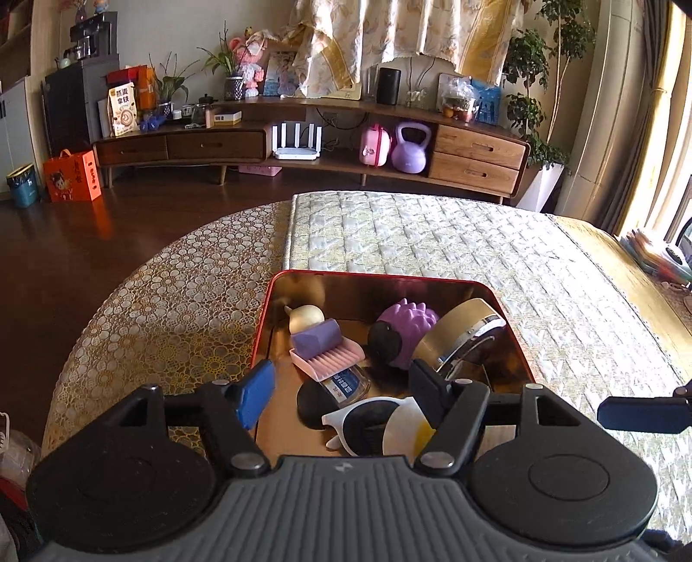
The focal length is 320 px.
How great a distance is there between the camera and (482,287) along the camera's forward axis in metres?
0.26

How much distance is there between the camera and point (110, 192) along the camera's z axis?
5.203 feet

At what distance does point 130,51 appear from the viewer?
4.350 ft

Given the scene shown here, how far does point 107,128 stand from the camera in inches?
55.19

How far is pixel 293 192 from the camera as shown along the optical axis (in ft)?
5.41

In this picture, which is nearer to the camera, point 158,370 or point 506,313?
point 158,370

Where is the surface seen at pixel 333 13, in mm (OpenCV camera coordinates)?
(-44, -1395, 1204)

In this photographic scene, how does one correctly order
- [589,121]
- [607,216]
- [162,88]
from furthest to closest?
[162,88]
[607,216]
[589,121]

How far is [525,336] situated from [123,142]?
205.9 centimetres

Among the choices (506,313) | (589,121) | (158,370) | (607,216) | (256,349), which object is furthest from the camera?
(607,216)

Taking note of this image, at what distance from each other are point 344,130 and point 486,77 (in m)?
0.87

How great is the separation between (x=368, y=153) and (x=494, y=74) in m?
0.83

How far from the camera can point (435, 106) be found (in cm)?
159.1

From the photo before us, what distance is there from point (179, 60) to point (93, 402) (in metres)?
2.07

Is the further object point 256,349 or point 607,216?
point 607,216

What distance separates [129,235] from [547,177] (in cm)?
217.2

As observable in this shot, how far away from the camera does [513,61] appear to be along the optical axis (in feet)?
3.98

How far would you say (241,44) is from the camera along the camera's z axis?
1331mm

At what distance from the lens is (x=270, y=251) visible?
0.38 m

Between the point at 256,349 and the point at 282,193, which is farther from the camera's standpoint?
the point at 282,193

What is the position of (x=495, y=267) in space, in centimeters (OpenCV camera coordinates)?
(20.4, -2.7, 39.7)

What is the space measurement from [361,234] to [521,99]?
1702 millimetres

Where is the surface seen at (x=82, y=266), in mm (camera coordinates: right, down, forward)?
(-1134, -97, 1078)
